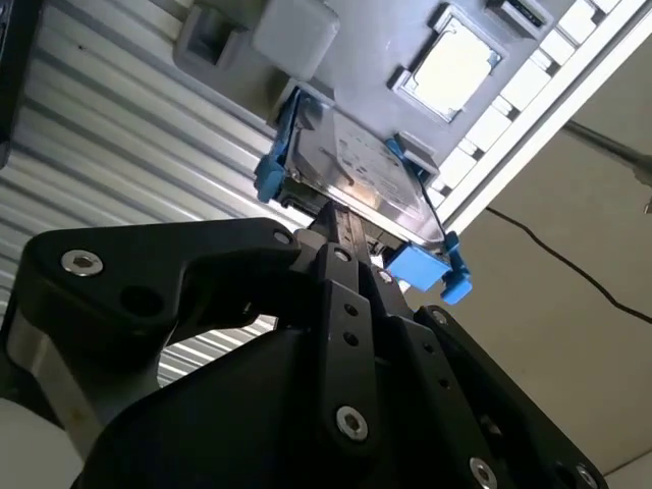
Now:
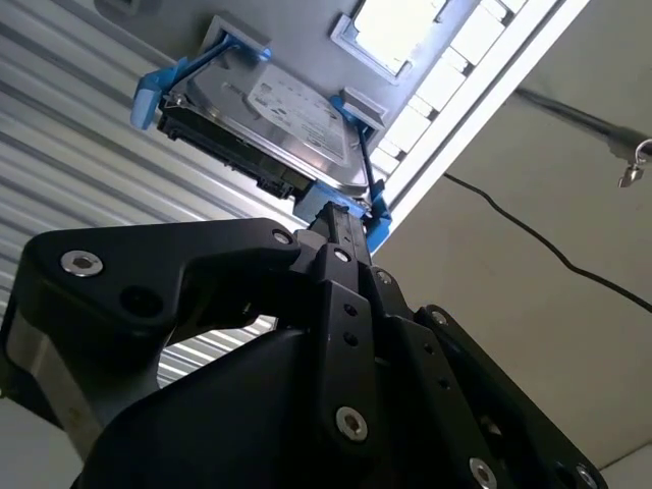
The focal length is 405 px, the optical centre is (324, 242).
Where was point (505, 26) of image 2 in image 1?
[551, 77]
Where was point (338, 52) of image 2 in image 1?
[397, 101]
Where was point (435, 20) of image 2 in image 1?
[489, 74]
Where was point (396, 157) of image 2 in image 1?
[441, 192]
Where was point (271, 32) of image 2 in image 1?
[334, 82]
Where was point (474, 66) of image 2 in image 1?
[520, 112]
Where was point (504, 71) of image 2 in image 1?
[547, 116]
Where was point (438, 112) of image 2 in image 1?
[484, 152]
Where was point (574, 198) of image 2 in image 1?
[584, 207]
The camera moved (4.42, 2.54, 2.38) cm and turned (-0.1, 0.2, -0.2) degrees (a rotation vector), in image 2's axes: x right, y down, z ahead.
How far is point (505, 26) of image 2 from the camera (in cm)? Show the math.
In image 1: (551, 77)
Lens distortion: small
Without the rotation = (551, 77) rotated by (0.1, -0.2, 0.2) degrees = (550, 77)
Disparity in y = 77 − 26 = 51 px
Pixels from centre = 77 − 242 = -165 px
Depth = (focal length × move down − pixels from centre × move ahead) ÷ disparity = (405 × 2.54 − (-165) × 2.38) ÷ 51 = (1028.7 − (-392.7)) ÷ 51 = 1421.4 ÷ 51 = 27.9 cm
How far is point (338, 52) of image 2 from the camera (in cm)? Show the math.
In image 1: (397, 101)
Lens distortion: small
Without the rotation = (397, 101) rotated by (0.1, -0.2, 0.2) degrees = (396, 101)
Disparity in x = 396 − 338 = 58 px
Pixels from centre = 396 − 324 = 72 px
Depth = (focal length × move right − pixels from centre × move ahead) ÷ disparity = (405 × 4.42 − 72 × 2.38) ÷ 58 = (1790.1 − 171.36) ÷ 58 = 1618.74 ÷ 58 = 27.9 cm
